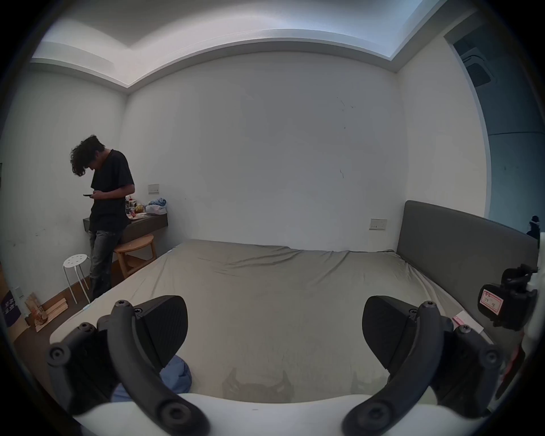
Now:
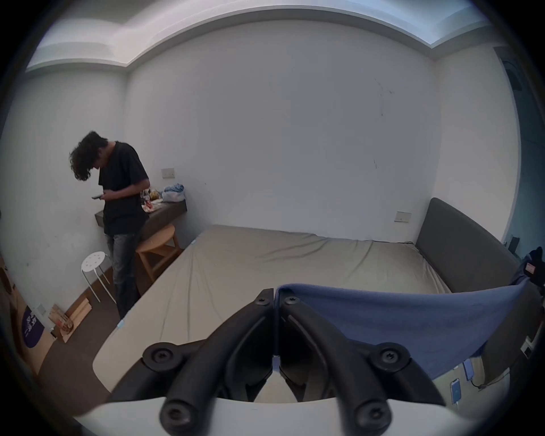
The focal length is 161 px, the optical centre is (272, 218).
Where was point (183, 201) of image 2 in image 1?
[165, 215]
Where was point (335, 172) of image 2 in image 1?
[303, 183]
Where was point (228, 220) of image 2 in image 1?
[205, 235]
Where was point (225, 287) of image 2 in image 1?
[190, 286]
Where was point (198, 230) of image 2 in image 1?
[176, 242]
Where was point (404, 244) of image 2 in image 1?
[383, 252]
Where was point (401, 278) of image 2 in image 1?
[381, 281]
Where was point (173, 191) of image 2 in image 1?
[156, 205]
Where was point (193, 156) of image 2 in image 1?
[176, 172]
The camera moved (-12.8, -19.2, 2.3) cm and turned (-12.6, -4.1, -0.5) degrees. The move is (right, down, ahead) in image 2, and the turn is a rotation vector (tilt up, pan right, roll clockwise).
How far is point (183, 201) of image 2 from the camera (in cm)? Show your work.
Match in image 1: (165, 215)
Lens distortion: too large to triangulate
Depth by eye ≈ 137.5 cm
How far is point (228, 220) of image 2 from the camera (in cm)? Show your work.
Match in image 1: (205, 235)
Lens distortion: small
With the camera's turn undone = (205, 235) rotated by (12.6, 4.1, 0.5) degrees = (218, 199)
Disparity in y = 199 − 220 = -21 px
Pixels from centre = 199 − 218 = -19 px
Depth = (focal length × move down − pixels from centre × move ahead) ÷ disparity = (161 × (-19.2) − (-19) × 2.3) ÷ (-21) = (-3091.2 − (-43.7)) ÷ (-21) = -3047.5 ÷ (-21) = 145.1 cm
